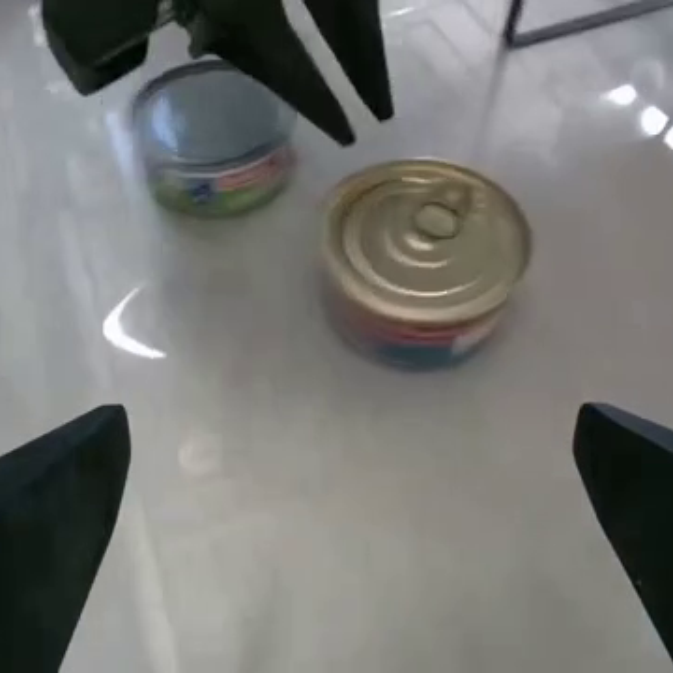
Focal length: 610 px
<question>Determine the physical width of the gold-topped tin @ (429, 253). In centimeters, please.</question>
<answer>8.1 cm.</answer>
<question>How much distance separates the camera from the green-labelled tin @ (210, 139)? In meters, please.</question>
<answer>0.300 m.</answer>
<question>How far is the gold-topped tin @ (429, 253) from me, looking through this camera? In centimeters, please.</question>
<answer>24.4 cm.</answer>
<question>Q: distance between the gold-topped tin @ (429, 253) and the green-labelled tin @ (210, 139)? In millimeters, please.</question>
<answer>129 mm.</answer>
